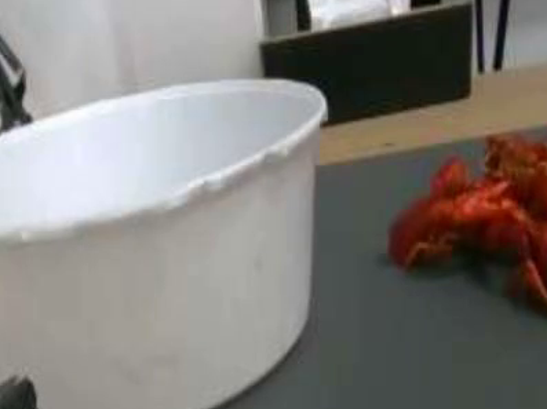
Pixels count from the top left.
1. please estimate depth for pixel [234, 73]
Answer in millimeters. Roughly is fine.
It's about 869 mm away.
2. please estimate depth for pixel [455, 329]
Answer in millimeters. Roughly is fine.
It's about 363 mm away.
3. please estimate depth for pixel [436, 37]
Answer in millimeters. Roughly is fine.
It's about 777 mm away.
4. please estimate depth for pixel [365, 273]
Answer in millimeters. Roughly is fine.
It's about 441 mm away.
5. please estimate depth for pixel [83, 405]
Answer in millimeters. Roughly is fine.
It's about 322 mm away.
6. please estimate depth for pixel [77, 77]
Answer in millimeters. Roughly is fine.
It's about 870 mm away.
